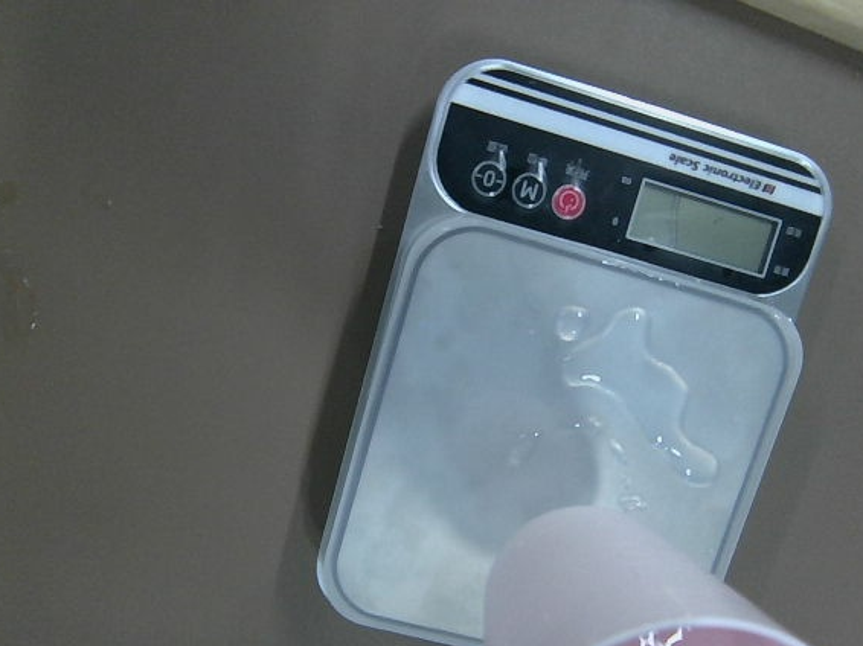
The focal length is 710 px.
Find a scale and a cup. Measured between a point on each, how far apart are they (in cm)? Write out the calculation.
Scale: pixel (459, 457), depth ≈ 24.1 cm
Cup: pixel (650, 625), depth ≈ 15.3 cm
Offset in the image plane ≈ 4.7 cm
Depth offset = 24.1 - 15.3 = 8.8 cm
Straight-line distance = √(offset in the image plane² + depth offset²) = √(4.7² + 8.8²) = 10.0 cm
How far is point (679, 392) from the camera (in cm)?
24.4
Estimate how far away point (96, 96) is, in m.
0.246
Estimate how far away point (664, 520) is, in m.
0.251
